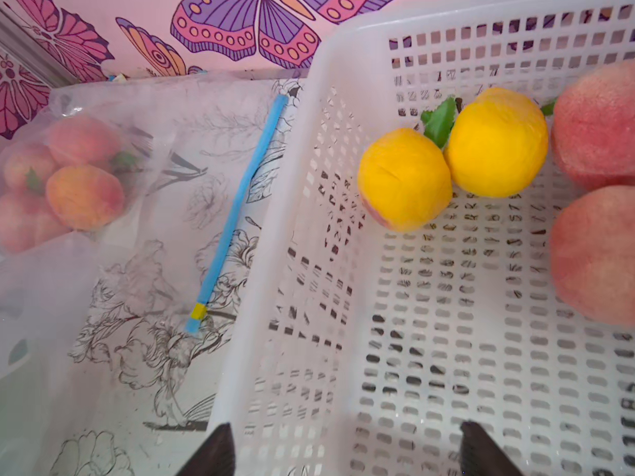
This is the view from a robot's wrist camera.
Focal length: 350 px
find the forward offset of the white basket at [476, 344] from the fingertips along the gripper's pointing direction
13.1 cm.
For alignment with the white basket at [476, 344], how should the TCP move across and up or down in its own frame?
9.1 cm right, then 8.1 cm down.
